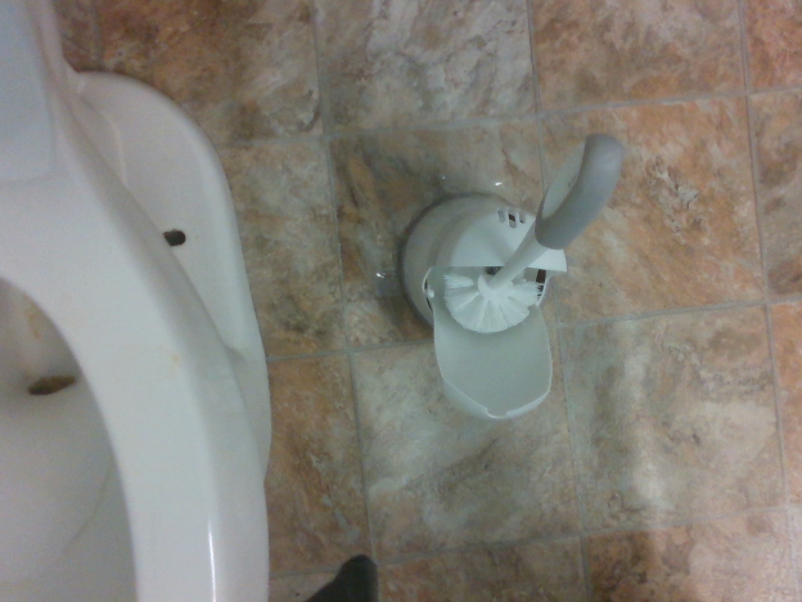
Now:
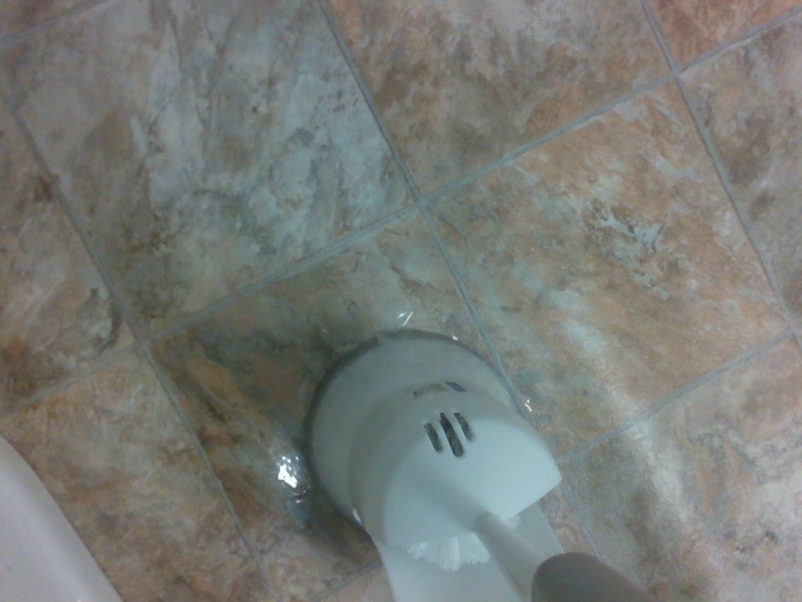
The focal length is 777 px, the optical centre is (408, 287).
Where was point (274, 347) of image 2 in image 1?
[407, 172]
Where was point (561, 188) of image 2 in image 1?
[638, 139]
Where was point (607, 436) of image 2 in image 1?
[604, 321]
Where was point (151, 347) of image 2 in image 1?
[331, 141]
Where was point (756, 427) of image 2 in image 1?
[713, 361]
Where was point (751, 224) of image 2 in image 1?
[762, 215]
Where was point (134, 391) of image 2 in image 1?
[310, 164]
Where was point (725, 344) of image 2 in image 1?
[713, 293]
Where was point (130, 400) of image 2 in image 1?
[306, 169]
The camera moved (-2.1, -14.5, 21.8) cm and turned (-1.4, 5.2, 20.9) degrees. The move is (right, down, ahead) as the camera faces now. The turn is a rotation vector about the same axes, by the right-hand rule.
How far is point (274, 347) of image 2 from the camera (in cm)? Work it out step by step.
Match in image 1: (407, 172)
Lens distortion: small
Without the rotation = (407, 172) rotated by (1.4, -5.2, -20.9) degrees = (293, 173)
Disparity in y = 173 - 347 = -174 px
Pixels from centre = 173 - 287 = -114 px
Depth = (focal length · move down - pixels from centre · move ahead) / disparity = (777 · (-14.5) - (-114) · 21.8) / (-174) = (-11266.5 - (-2485.2)) / (-174) = -8781.3 / (-174) = 50.5 cm
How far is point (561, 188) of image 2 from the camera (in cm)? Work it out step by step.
Match in image 1: (638, 139)
Lens distortion: small
Without the rotation = (638, 139) rotated by (1.4, -5.2, -20.9) degrees = (496, 64)
Disparity in y = 64 - 188 = -124 px
Pixels from centre = 64 - 287 = -223 px
Depth = (focal length · move down - pixels from centre · move ahead) / disparity = (777 · (-14.5) - (-223) · 21.8) / (-124) = (-11266.5 - (-4861.4)) / (-124) = -6405.1 / (-124) = 51.7 cm
